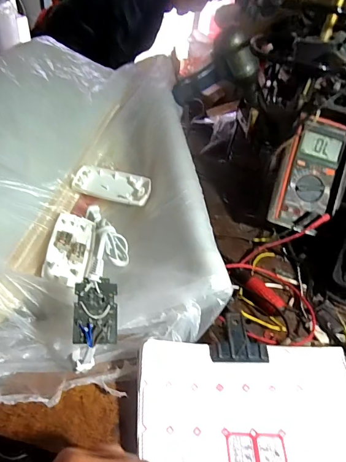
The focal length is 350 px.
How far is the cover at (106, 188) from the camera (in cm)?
49.9
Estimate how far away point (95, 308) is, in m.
0.330
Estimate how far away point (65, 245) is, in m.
0.416
